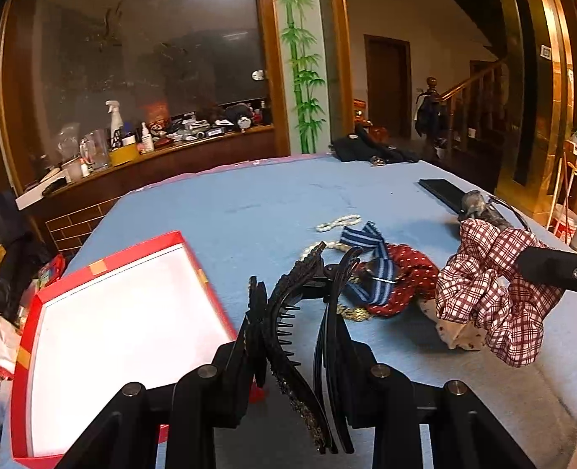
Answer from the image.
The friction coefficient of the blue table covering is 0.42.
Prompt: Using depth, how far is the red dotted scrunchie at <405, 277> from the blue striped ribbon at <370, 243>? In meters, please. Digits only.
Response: 0.079

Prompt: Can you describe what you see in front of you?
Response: A blue-covered table holds a white tray with a red rim and a small pile of hair accessories, with black grippers over it and a cluttered wooden counter and a staircase in the background.

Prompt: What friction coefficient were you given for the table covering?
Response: 0.42

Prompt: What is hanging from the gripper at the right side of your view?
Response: It is a bunched-up piece of red and white checked fabric.

